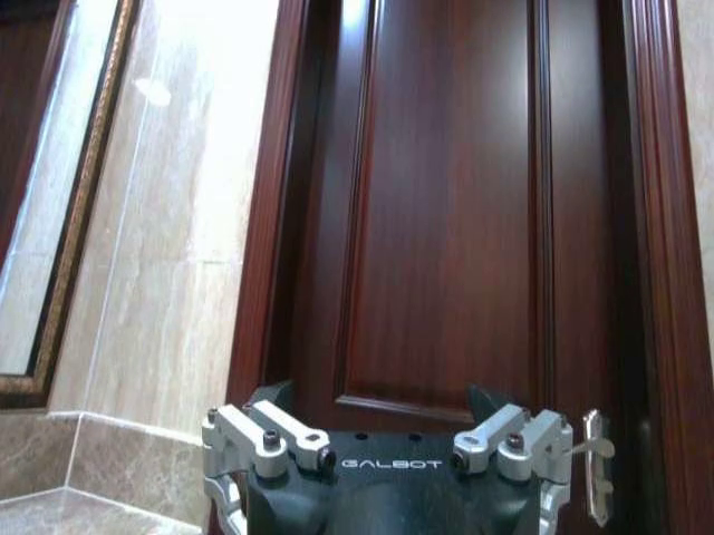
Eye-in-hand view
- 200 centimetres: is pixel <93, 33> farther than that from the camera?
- Nope.
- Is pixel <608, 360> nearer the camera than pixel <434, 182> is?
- Yep.
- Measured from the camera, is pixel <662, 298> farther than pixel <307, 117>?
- Nope.
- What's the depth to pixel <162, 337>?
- 83.5 centimetres.
